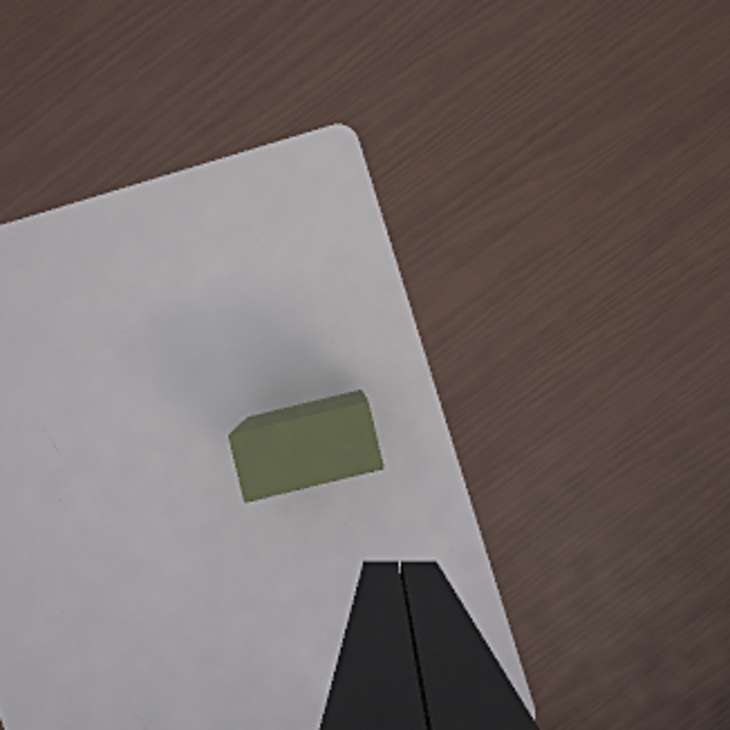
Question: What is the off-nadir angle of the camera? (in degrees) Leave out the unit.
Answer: 4

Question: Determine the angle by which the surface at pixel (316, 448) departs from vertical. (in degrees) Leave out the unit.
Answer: 90

